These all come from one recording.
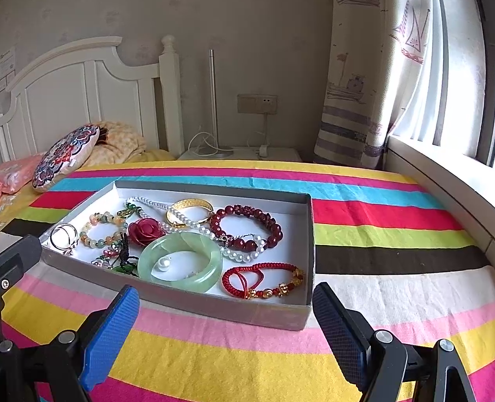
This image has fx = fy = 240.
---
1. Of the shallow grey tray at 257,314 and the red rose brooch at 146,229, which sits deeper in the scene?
the red rose brooch
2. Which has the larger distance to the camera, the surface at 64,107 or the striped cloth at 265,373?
the surface at 64,107
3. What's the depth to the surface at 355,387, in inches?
5 in
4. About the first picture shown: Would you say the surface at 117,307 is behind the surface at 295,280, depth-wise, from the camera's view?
no
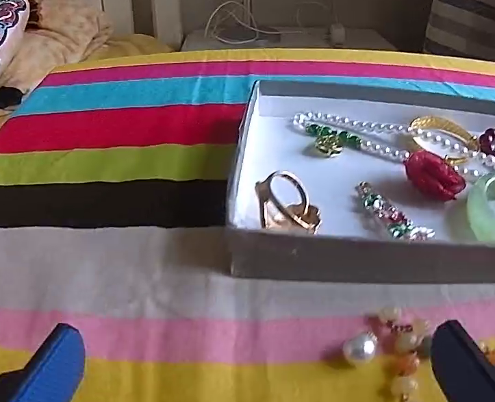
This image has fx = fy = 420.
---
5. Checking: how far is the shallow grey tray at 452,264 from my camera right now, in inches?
7 in
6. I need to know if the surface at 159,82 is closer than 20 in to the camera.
yes
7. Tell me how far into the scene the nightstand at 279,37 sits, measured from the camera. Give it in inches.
38 in
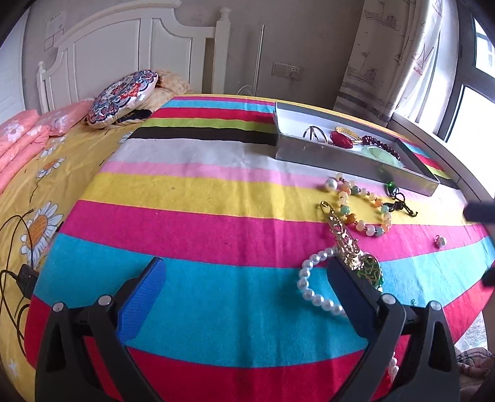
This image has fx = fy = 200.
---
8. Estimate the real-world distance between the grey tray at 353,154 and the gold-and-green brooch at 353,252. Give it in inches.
5 in
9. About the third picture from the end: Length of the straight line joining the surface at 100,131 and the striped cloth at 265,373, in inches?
46 in
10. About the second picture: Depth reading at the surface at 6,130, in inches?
13 in
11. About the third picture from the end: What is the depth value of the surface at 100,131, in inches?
37 in
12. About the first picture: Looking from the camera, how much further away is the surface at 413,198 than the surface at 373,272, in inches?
6 in
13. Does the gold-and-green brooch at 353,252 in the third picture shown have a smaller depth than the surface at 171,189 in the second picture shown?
yes
